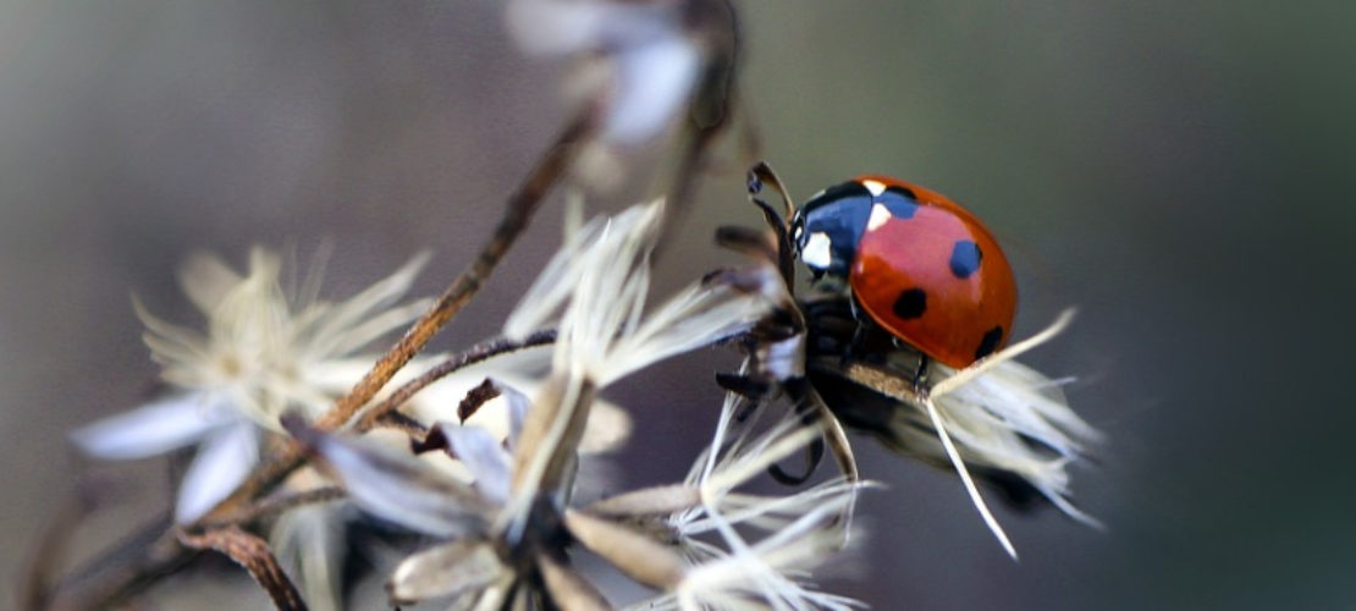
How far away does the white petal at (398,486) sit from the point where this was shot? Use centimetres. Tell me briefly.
Estimated at 5.1 cm.
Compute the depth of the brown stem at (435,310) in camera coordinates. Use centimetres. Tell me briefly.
Close to 5.4 cm.
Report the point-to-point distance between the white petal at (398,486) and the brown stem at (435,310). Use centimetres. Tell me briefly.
Close to 0.5 cm.
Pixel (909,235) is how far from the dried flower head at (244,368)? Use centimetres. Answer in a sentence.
It comes to 2.0 cm.
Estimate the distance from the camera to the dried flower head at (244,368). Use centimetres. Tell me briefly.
Maybe 6.6 cm.
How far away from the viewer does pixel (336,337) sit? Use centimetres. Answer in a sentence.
I'd estimate 6.8 cm.
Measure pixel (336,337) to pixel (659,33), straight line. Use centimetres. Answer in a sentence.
That's roughly 1.9 cm.
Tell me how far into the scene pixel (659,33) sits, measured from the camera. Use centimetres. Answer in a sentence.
Its depth is about 5.5 cm.
